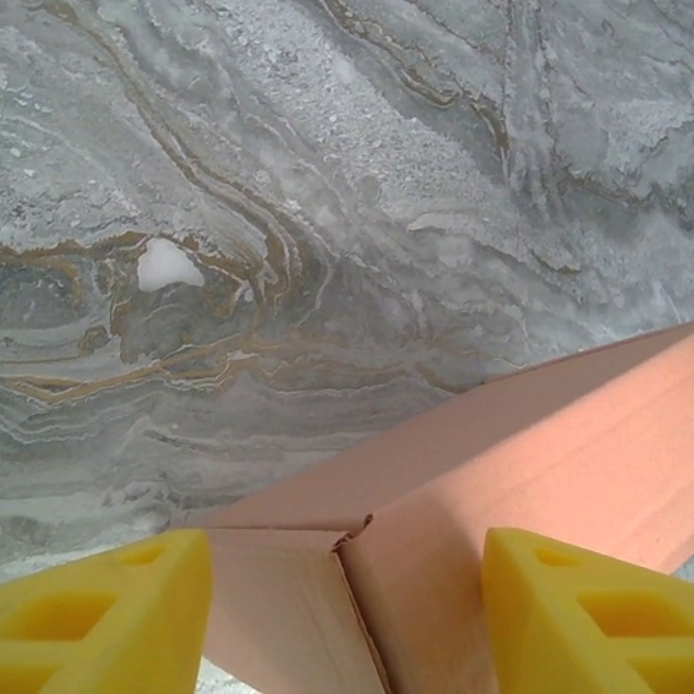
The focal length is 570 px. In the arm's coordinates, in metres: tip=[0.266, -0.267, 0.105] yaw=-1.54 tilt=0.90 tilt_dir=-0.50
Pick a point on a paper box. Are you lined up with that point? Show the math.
Paper box: at (620, 448)
Going straight down, the gripper lands at: (344, 561)
Error right in the image: about 0.066 m
Error up in the image: about 0.022 m
Image right, in the arm's axes = (cos(yaw), sin(yaw)) = (cos(-1.54), sin(-1.54)) = (0.031, -1.000)
Image up, in the arm's axes = (-sin(yaw), cos(yaw)) = (1.000, 0.031)
Move = error right * image right + error up * image up = 0.066 * (0.031, -1.000) + 0.022 * (1.000, 0.031) = (0.024, -0.065) m
New position = tip + move = (0.266, -0.267) + (0.024, -0.065) = (0.290, -0.332) m
Distance to move = sqrt(0.024^2 + (-0.065)^2) = 0.069 m
Lined up (within 0.02 m)? 0.069 >= 0.02, so no
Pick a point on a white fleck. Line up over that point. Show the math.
White fleck: at (164, 266)
Going straight down, the gripper lands at: (344, 561)
Error right in the image: about -0.012 m
Error up in the image: about 0.085 m
Image right, in the arm's axes = (cos(yaw), sin(yaw)) = (cos(-1.54), sin(-1.54)) = (0.031, -1.000)
Image up, in the arm's axes = (-sin(yaw), cos(yaw)) = (1.000, 0.031)
Move = error right * image right + error up * image up = -0.012 * (0.031, -1.000) + 0.085 * (1.000, 0.031) = (0.085, 0.015) m
New position = tip + move = (0.266, -0.267) + (0.085, 0.015) = (0.351, -0.252) m
Distance to move = sqrt(0.085^2 + 0.015^2) = 0.086 m
Lined up to begin with (within 0.02 m)? 0.086 >= 0.02, so no
